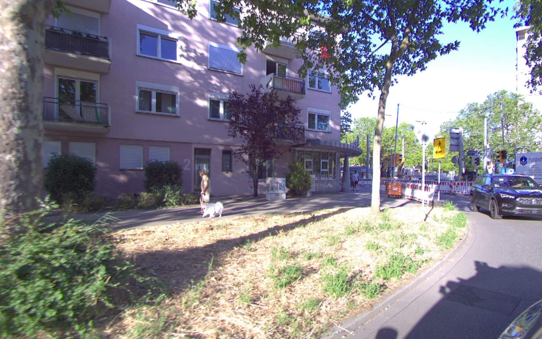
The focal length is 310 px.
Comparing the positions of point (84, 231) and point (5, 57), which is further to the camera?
point (84, 231)

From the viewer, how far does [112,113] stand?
14.9 meters

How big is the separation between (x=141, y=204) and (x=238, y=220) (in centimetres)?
536

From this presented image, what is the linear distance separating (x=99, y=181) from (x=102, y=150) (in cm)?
144

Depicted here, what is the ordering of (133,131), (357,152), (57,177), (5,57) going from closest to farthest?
(5,57) < (57,177) < (133,131) < (357,152)

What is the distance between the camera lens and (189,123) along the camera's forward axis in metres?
16.8

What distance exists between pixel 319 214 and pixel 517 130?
66397mm

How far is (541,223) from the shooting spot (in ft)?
31.4

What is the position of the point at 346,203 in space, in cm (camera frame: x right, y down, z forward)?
(362, 156, 1471)

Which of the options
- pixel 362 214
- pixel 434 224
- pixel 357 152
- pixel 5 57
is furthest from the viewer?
pixel 357 152

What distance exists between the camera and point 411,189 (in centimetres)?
1966

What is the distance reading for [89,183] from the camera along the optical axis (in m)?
12.3

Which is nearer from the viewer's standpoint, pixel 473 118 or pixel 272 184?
pixel 272 184

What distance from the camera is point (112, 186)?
1489cm

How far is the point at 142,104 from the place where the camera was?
52.5ft

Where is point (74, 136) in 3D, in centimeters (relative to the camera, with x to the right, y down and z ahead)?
(-898, -146, 1413)

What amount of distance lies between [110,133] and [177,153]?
331 centimetres

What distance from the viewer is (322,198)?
669 inches

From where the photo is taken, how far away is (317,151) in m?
21.7

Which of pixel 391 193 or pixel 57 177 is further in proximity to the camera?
pixel 391 193

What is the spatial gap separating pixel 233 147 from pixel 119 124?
6073 mm

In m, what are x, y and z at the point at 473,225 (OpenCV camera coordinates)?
(6.26, 1.65, 9.47)

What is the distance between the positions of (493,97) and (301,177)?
63166 millimetres
